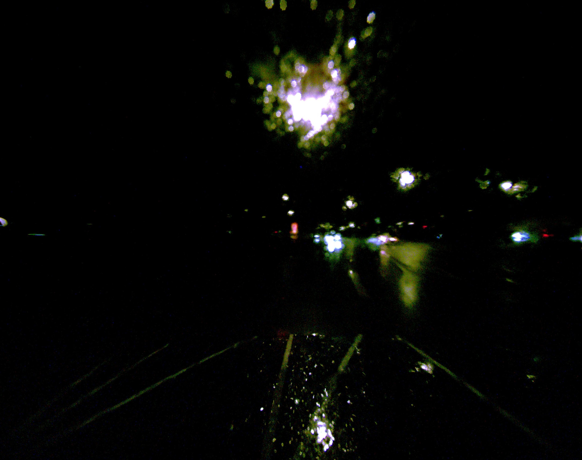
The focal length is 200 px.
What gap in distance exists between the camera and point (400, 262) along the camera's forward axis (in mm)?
10891

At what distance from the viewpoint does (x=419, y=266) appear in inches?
367

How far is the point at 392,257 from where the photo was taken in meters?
12.7

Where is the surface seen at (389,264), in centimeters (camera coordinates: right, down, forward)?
(480, 158, 1009)

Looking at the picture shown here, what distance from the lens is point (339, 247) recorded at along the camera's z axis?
2097 centimetres

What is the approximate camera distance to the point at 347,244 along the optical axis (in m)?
26.2

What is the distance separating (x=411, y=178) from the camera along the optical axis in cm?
3354

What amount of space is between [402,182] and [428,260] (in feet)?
91.9

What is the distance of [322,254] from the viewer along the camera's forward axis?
14378 mm

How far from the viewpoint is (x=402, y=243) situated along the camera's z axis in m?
26.7

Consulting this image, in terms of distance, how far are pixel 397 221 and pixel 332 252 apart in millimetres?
25399

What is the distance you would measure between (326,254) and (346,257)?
2.28 meters

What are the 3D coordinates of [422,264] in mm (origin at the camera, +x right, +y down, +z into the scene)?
(6275, 1525, 9812)

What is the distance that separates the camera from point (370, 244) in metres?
25.6

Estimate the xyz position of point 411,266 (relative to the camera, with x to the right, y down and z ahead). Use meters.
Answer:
(5.39, 1.55, 9.20)
